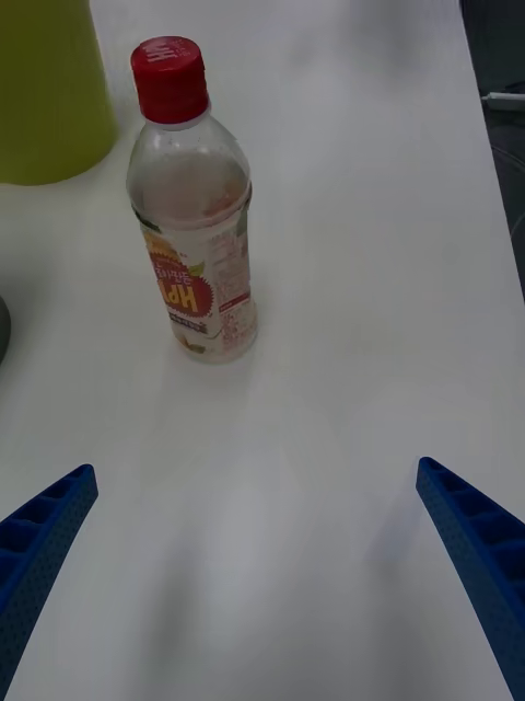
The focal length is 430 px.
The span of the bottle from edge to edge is 64 millimeters.
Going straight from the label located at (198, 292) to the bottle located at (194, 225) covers 52 millimeters.
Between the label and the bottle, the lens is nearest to the bottle.
